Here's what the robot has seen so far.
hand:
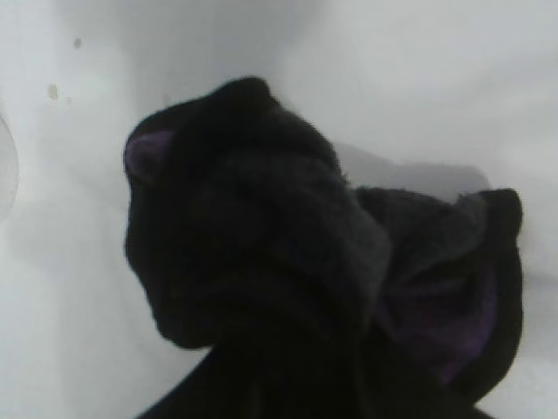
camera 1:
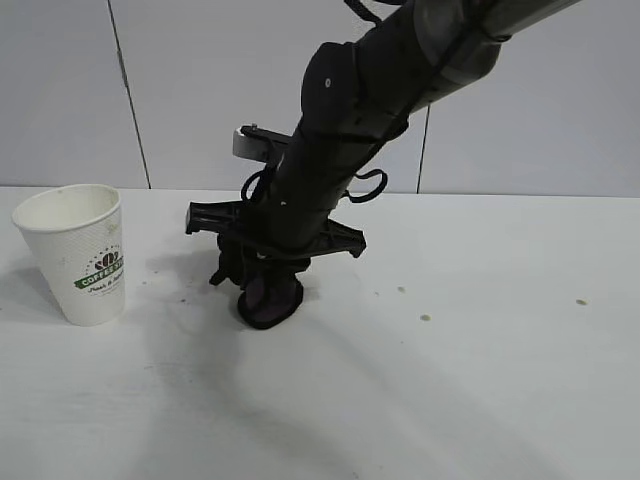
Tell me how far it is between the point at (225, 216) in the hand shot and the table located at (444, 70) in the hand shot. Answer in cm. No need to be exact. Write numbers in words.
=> Nine centimetres
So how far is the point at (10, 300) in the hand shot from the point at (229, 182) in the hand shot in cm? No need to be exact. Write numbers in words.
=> Fifteen centimetres
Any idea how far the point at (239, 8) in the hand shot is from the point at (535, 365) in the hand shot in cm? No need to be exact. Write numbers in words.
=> Fourteen centimetres
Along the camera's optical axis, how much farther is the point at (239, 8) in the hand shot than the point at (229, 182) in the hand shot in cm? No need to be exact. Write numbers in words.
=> Seven centimetres
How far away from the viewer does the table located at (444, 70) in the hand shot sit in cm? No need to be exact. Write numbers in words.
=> Fourteen centimetres
